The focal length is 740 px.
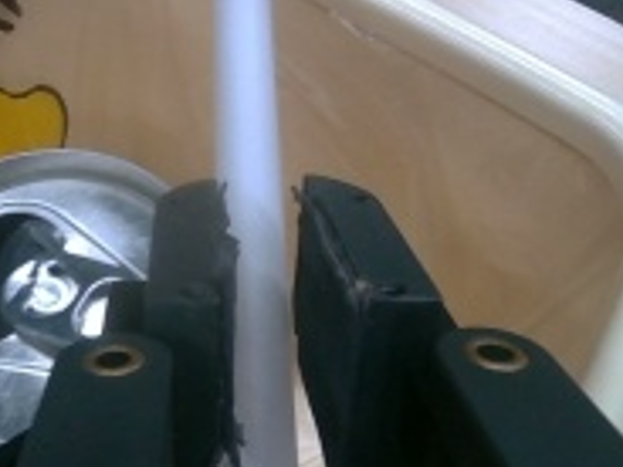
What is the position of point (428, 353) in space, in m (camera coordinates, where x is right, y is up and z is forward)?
(0.011, -0.012, 0.075)

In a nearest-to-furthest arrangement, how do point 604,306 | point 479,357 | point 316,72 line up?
1. point 479,357
2. point 604,306
3. point 316,72

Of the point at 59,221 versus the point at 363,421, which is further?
the point at 59,221

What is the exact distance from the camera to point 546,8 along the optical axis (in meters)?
0.370

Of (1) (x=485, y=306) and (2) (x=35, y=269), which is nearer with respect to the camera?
(2) (x=35, y=269)

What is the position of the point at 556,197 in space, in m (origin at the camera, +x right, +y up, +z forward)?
(0.051, 0.008, 0.165)

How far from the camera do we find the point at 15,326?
8.9 centimetres

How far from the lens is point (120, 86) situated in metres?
0.211

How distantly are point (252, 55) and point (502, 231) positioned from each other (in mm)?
88

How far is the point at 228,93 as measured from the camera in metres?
0.117

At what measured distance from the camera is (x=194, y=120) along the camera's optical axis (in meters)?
0.222

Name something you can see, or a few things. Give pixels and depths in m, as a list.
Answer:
- straw [248, 86]: 0.117 m

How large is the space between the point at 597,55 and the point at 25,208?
32.1 centimetres

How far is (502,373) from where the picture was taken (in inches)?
2.72

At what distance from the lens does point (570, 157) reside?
0.156m

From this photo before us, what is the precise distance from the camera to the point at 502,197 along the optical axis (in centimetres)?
17.8

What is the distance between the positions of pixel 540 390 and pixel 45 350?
0.056 meters

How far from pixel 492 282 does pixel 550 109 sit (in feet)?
0.198
